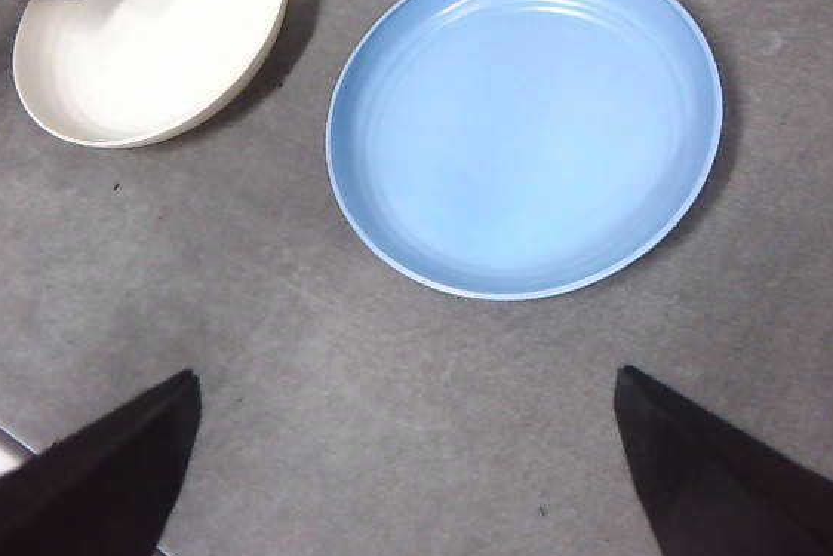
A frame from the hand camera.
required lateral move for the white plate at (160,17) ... Left.
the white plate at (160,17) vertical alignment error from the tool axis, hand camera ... Up by 41 mm.
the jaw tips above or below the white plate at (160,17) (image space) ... Below.
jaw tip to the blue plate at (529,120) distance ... 262 mm.
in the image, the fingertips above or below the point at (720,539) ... Above.
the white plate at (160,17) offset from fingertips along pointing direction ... 377 mm.
